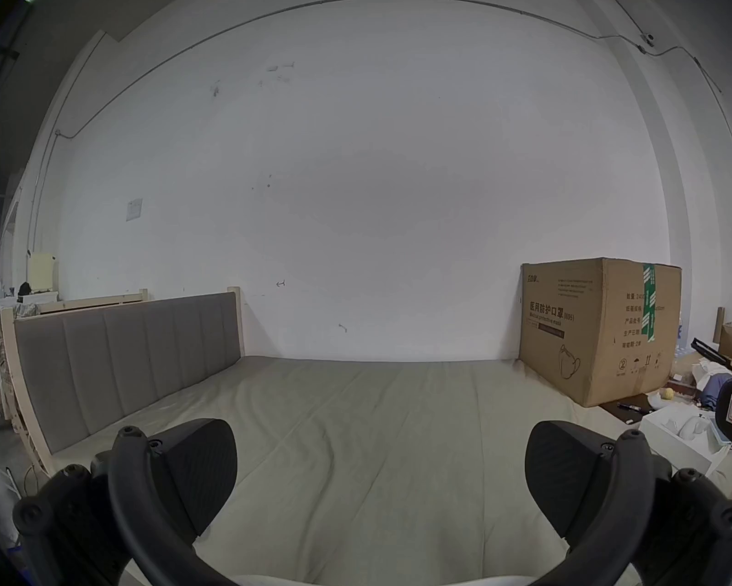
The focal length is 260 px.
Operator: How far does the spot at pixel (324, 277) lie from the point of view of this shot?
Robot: ~1297 millimeters
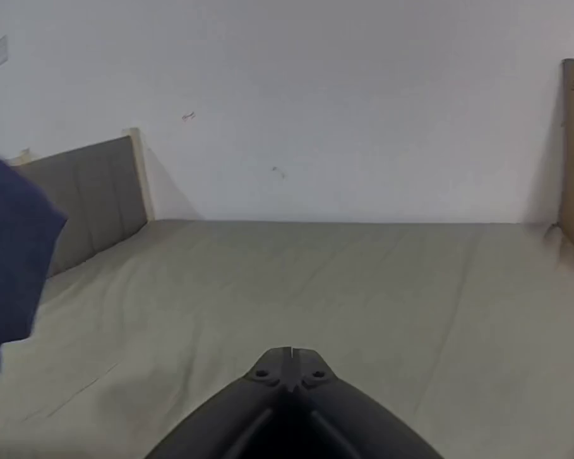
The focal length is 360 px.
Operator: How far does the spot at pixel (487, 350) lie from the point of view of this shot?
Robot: ~510 millimeters
